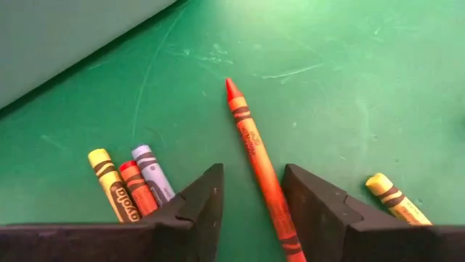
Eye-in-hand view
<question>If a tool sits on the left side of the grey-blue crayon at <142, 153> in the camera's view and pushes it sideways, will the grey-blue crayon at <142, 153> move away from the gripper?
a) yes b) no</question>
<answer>b)</answer>
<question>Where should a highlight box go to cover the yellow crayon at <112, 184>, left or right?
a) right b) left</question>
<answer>b)</answer>
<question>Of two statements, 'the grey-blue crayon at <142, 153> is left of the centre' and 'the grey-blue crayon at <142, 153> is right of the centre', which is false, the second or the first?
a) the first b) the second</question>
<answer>b)</answer>
